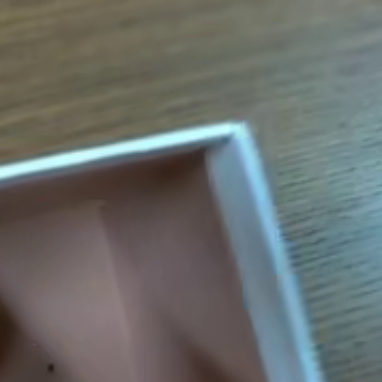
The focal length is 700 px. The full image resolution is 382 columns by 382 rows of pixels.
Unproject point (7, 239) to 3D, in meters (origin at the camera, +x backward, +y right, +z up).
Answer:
(-0.175, -0.048, -0.012)

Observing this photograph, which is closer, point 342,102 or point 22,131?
point 22,131

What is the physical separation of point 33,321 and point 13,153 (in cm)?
4.4

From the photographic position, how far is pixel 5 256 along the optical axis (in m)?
0.174

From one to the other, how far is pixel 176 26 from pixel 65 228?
67 millimetres

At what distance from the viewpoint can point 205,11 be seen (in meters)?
0.205

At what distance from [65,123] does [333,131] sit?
0.260 ft

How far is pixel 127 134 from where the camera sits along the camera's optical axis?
19.2 centimetres

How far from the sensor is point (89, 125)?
0.188m

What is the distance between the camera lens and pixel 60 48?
18.9 cm

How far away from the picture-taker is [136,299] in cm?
17.5

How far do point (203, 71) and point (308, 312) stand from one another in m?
0.074

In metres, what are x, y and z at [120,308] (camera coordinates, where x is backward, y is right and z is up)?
(-0.182, -0.019, -0.031)

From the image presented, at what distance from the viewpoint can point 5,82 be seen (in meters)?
0.182

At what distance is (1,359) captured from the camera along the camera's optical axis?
17.1 cm
